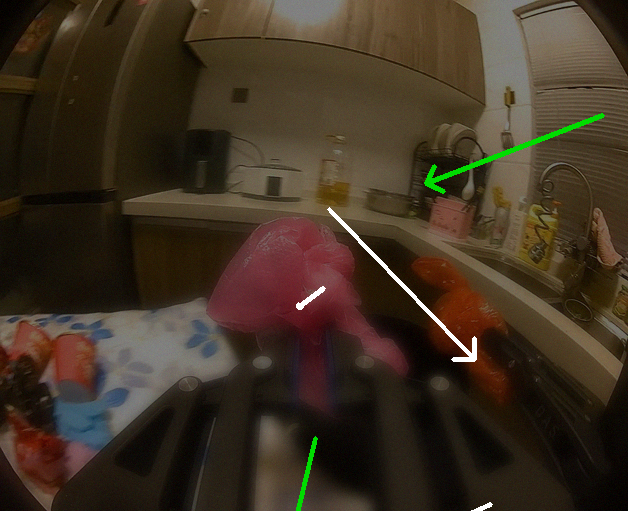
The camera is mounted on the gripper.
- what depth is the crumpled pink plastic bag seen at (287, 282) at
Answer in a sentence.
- The distance from the camera to the crumpled pink plastic bag seen at (287, 282) comes out to 103 mm.
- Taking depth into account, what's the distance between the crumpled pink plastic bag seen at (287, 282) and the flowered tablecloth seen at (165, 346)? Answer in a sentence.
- The actual distance between the crumpled pink plastic bag seen at (287, 282) and the flowered tablecloth seen at (165, 346) is close to 349 mm.
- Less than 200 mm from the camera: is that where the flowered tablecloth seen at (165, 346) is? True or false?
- false
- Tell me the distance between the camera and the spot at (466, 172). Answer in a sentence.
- Looking through the camera, the spot at (466, 172) is about 1040 mm away.
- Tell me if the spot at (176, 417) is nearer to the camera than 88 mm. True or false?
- true
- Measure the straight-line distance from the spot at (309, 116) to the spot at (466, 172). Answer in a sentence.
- The spot at (466, 172) lies at a distance from the spot at (309, 116) of about 889 mm.
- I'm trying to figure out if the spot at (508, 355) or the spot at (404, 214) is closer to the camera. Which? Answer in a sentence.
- Of the spot at (404, 214) and the spot at (508, 355), the one nearer the lens is the spot at (508, 355).
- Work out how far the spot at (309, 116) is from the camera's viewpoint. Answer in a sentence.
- The spot at (309, 116) appears at a camera distance of 1144 mm.
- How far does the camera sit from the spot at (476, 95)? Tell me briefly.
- The depth of the spot at (476, 95) is 835 mm.
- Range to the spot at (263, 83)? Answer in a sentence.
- The spot at (263, 83) appears at a camera distance of 1050 mm.
